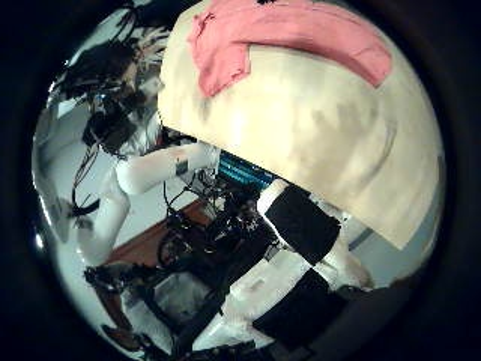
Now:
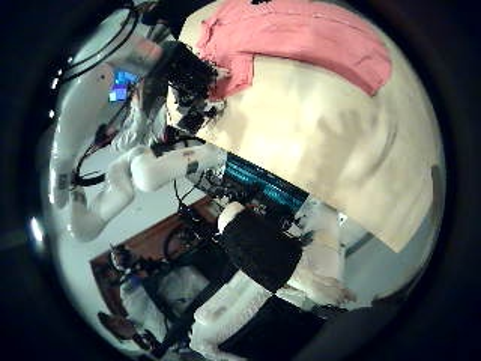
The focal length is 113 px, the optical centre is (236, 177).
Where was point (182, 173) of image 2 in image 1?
[171, 174]
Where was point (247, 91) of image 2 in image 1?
[240, 82]
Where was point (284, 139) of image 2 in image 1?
[282, 133]
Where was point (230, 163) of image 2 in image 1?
[224, 162]
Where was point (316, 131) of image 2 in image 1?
[317, 124]
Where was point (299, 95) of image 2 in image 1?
[297, 85]
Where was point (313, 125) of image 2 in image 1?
[313, 117]
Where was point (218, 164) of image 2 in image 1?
[211, 164]
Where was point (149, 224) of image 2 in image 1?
[143, 228]
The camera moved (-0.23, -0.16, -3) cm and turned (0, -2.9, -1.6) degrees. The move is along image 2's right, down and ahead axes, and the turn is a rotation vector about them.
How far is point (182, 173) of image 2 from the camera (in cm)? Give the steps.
Same point in image 1: (171, 174)
Lens distortion: too large to triangulate
Depth by eye ~ 34.3 cm
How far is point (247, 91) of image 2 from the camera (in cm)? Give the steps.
Same point in image 1: (240, 82)
Lens distortion: too large to triangulate
Depth by eye ~ 25.9 cm
